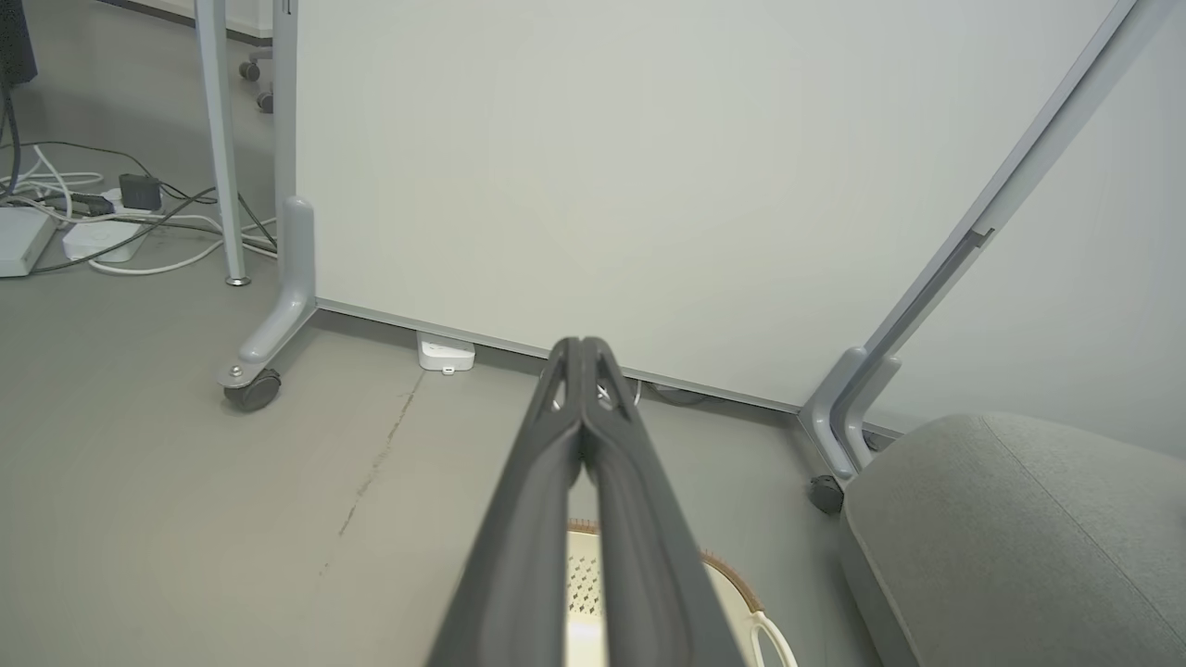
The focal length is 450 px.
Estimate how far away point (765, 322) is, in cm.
77.9
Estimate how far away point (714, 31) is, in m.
0.543
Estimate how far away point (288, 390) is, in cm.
66.2
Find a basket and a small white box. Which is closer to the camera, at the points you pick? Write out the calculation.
Basket: pixel (751, 622), depth: about 43.2 cm
Small white box: pixel (447, 353), depth: about 78.7 cm
Compare the depths: 43.2 < 78.7
Closer to the camera: basket
